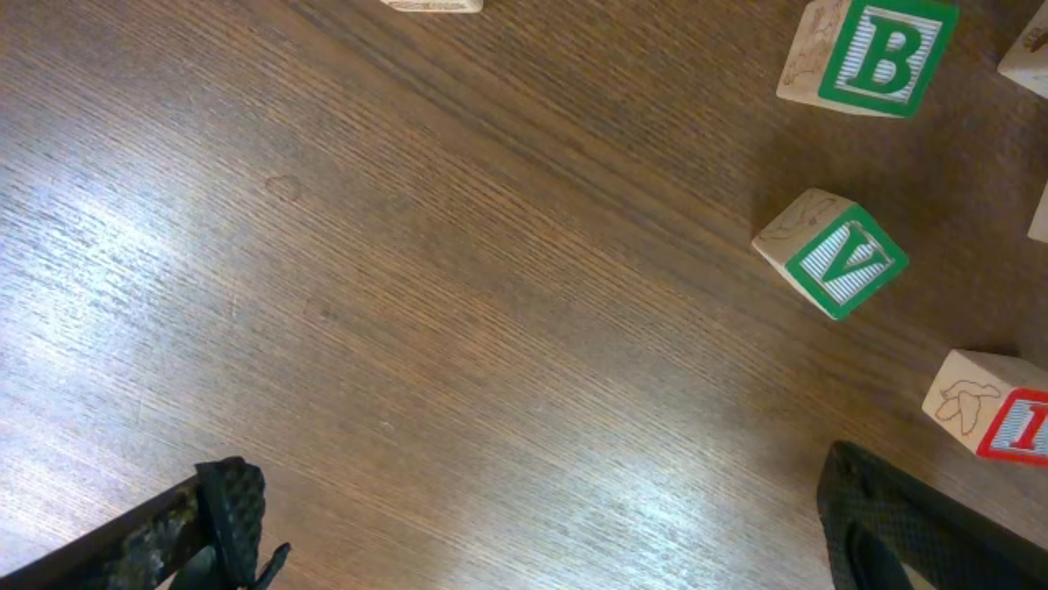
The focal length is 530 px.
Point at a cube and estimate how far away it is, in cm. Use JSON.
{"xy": [824, 243], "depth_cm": 17.1}
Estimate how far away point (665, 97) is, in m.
0.186
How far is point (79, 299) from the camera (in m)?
0.225
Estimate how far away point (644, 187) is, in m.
0.197
